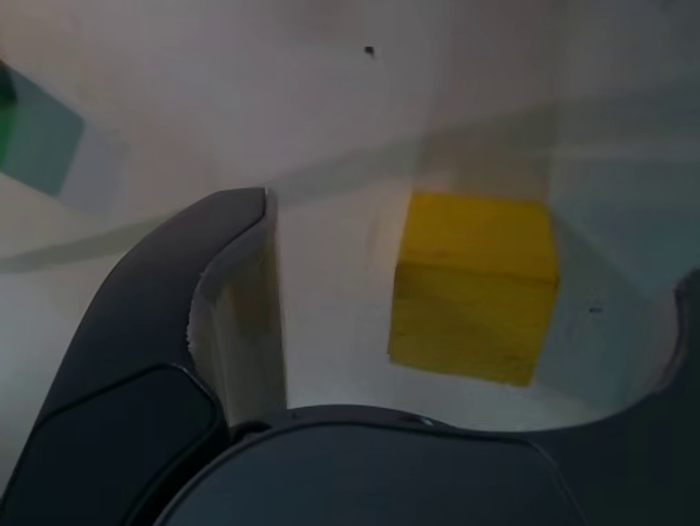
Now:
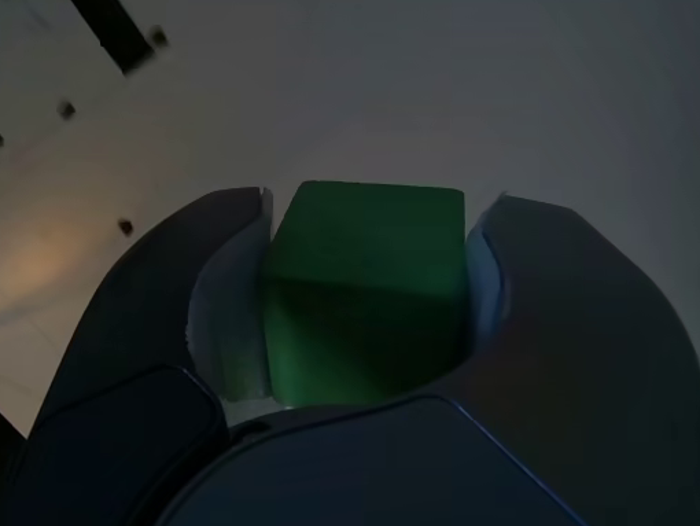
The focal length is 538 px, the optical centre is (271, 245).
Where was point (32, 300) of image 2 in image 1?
out of view
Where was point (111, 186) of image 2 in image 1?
out of view
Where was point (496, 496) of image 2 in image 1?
on the gripper
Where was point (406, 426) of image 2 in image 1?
on the gripper
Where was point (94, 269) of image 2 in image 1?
out of view
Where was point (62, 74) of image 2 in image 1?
out of view
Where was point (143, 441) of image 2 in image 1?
on the gripper
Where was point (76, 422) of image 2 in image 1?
on the gripper
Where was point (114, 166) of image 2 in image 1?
out of view
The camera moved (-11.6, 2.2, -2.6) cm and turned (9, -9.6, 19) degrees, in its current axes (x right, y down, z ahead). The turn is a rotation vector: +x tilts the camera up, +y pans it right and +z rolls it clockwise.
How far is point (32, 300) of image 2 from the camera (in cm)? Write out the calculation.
In image 1: out of view, so can't triangulate
Estimated depth ≈ 34.7 cm
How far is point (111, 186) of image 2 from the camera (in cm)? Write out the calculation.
In image 1: out of view, so can't triangulate
Estimated depth ≈ 28.2 cm
